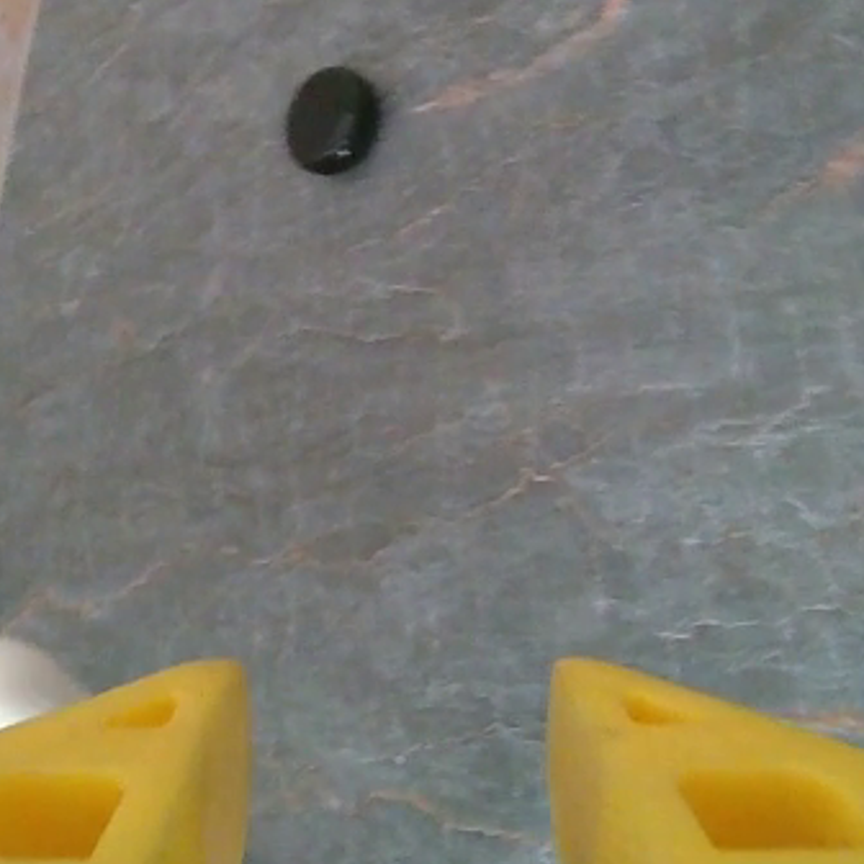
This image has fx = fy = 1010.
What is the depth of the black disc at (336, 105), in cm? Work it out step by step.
Physical size ≈ 4.9 cm
Endpoints: (319, 174), (346, 67)
Size in pixels = sqrt((346 - 319)^2 + (174 - 67)^2) = 110 px
Distance = focal length * physical size / size in pixels = 1010 * 4.9 / 110 = 45.0 cm
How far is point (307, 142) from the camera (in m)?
0.453
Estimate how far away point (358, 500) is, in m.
0.422
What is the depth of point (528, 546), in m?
0.366
